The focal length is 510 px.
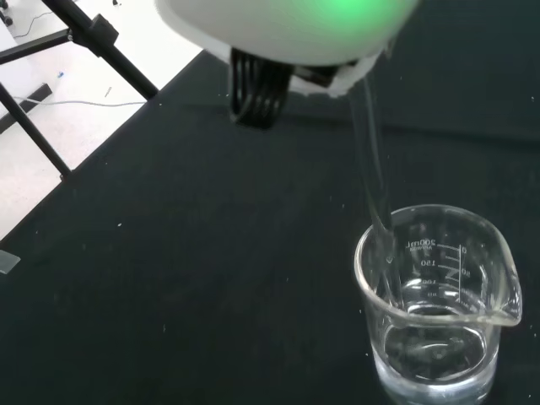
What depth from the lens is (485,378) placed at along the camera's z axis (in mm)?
264

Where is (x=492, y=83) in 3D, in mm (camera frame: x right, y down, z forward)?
(201, -110, 477)

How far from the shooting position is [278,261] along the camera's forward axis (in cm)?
38.2

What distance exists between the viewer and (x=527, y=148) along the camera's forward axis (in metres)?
0.408

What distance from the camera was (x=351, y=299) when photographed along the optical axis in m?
0.345

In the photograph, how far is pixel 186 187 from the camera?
46.8 centimetres

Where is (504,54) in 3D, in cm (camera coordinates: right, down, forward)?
(22.5, -14.5, 50.5)

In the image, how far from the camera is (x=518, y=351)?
0.296 meters

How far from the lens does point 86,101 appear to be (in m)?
2.166

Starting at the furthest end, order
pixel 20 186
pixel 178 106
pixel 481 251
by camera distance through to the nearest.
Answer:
1. pixel 20 186
2. pixel 178 106
3. pixel 481 251

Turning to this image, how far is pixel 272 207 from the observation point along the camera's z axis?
16.70 inches

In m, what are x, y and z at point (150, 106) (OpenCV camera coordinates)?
(-0.138, -0.109, 0.585)

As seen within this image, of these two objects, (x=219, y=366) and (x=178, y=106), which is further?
(x=178, y=106)

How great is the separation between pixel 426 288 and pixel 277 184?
0.603 ft

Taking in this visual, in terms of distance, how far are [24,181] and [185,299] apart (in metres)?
1.765

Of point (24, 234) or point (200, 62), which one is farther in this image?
point (200, 62)

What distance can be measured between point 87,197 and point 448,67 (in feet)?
1.219

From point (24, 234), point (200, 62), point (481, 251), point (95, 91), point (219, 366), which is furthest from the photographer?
point (95, 91)

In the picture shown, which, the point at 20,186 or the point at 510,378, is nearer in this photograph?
the point at 510,378

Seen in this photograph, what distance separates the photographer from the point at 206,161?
0.489m

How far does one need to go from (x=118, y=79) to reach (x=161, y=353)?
6.821 ft

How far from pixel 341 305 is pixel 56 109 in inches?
83.40

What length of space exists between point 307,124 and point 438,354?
0.300 metres
